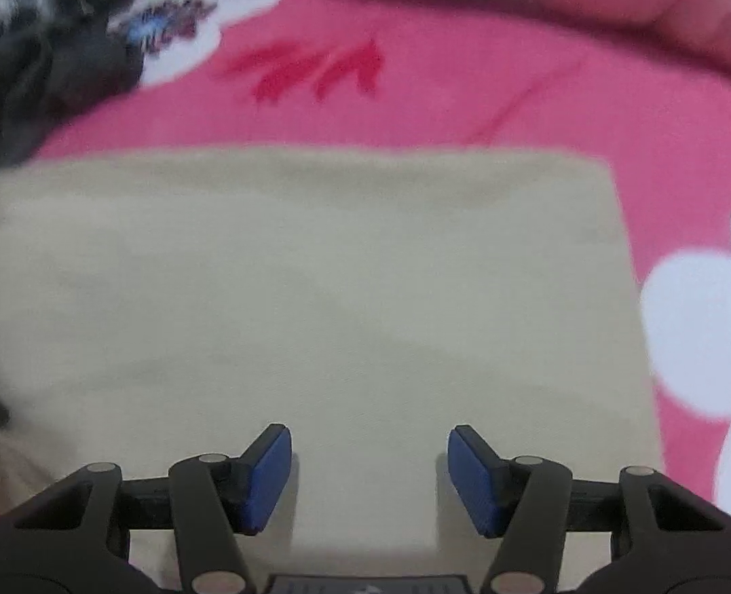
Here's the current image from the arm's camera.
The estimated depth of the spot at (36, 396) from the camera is 198mm.
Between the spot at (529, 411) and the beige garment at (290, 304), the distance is 110mm.
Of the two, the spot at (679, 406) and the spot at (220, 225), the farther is the spot at (220, 225).
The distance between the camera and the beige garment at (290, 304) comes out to 217mm.
